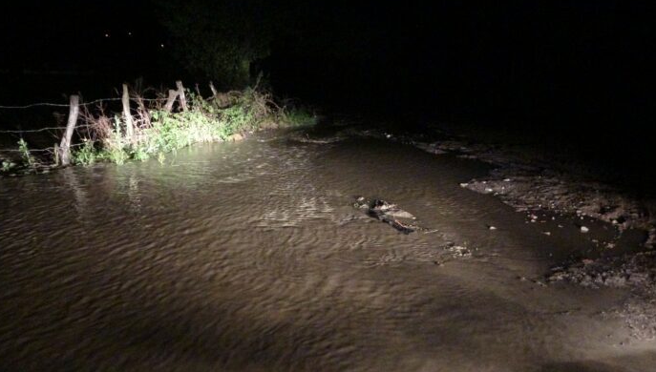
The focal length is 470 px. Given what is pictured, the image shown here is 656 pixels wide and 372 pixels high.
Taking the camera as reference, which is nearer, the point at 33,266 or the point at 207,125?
the point at 33,266

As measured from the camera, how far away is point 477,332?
4.11 metres

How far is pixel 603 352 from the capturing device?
379 cm

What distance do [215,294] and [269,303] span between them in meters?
0.60

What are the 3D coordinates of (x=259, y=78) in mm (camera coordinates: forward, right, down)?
(14707, -2146, -3351)

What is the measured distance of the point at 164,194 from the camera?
310 inches

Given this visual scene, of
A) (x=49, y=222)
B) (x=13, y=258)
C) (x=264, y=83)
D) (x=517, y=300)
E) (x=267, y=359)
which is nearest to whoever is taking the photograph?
(x=267, y=359)

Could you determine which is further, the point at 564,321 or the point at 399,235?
the point at 399,235

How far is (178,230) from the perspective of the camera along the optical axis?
6339mm

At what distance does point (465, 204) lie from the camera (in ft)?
24.5

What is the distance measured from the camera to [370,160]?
10.4 meters

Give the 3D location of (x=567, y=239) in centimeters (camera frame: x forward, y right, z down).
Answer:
(605, 308, 69)

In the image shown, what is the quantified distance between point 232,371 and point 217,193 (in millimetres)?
4670

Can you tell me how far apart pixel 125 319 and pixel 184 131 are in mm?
7935

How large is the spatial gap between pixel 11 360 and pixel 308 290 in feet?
8.50

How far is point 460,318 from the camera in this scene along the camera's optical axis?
4321mm

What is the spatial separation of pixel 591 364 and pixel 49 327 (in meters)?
4.55

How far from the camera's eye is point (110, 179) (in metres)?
8.64

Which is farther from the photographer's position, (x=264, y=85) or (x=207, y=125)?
(x=264, y=85)

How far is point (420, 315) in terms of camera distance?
14.3 feet

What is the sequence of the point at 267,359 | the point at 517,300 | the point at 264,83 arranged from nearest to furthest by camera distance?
1. the point at 267,359
2. the point at 517,300
3. the point at 264,83

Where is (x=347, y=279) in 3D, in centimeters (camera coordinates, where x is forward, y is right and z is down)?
(505, 21, 101)

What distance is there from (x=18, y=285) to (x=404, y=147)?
8.81 m
